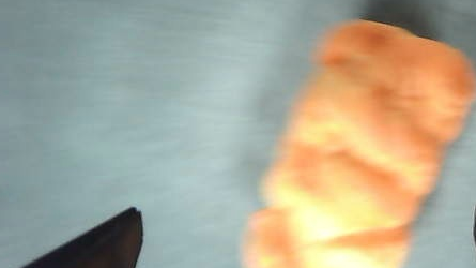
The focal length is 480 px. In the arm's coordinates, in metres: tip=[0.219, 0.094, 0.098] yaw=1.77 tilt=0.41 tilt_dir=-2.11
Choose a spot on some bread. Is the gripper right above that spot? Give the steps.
Bread: at (357, 165)
Where the gripper would land: (343, 187)
Gap right in the picture: about 0.005 m
Gap up in the picture: about 0.007 m
Picture right, in the arm's axes = (cos(yaw), sin(yaw)) = (cos(1.77), sin(1.77)) = (-0.198, 0.980)
Picture up, in the arm's axes = (-sin(yaw), cos(yaw)) = (-0.980, -0.198)
Move = gap right * picture right + gap up * picture up = 0.005 * (-0.198, 0.980) + 0.007 * (-0.980, -0.198) = (-0.008, 0.004) m
Goal = tip + move = (0.219, 0.094) + (-0.008, 0.004) = (0.211, 0.098) m
Length of the move = sqrt((-0.008)^2 + 0.004^2) = 0.009 m
Lined up (within 0.02 m)? 0.009 < 0.02, so yes
